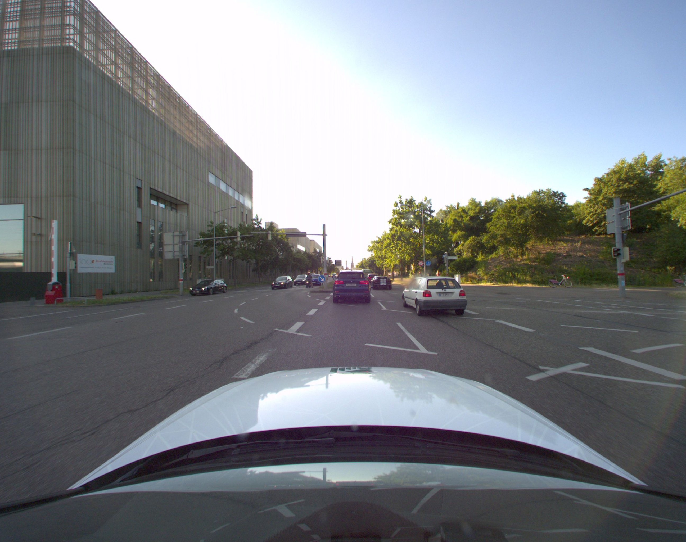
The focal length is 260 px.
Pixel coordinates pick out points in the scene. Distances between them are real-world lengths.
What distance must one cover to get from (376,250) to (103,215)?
139ft

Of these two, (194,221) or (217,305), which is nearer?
(217,305)

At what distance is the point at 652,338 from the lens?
5558mm

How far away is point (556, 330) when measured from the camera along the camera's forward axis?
21.4ft

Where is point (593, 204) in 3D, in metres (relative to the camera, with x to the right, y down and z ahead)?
(30.22, -7.93, 31.55)

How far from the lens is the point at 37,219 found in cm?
2196

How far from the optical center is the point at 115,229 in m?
26.0

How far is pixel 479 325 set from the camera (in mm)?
7330

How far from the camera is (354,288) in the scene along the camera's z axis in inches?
485

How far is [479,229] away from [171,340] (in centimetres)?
5105

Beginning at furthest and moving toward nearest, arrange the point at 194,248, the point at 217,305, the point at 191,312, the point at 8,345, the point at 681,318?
the point at 194,248 → the point at 217,305 → the point at 191,312 → the point at 681,318 → the point at 8,345

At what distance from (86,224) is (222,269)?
79.9 feet

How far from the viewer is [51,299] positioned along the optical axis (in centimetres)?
1677

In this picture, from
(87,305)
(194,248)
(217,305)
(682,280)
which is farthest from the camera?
(194,248)

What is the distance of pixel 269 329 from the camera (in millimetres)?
7272

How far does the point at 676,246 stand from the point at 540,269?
34.1 feet

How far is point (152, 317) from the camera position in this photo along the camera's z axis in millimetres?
10498

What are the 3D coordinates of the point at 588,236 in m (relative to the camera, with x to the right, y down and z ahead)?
(31.18, -4.15, 33.31)

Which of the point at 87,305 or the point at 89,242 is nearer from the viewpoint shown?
the point at 87,305

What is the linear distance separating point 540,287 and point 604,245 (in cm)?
1581

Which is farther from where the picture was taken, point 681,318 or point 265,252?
point 265,252

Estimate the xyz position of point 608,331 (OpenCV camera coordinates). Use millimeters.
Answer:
(6416, 1502, 6321)

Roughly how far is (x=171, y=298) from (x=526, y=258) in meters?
38.8
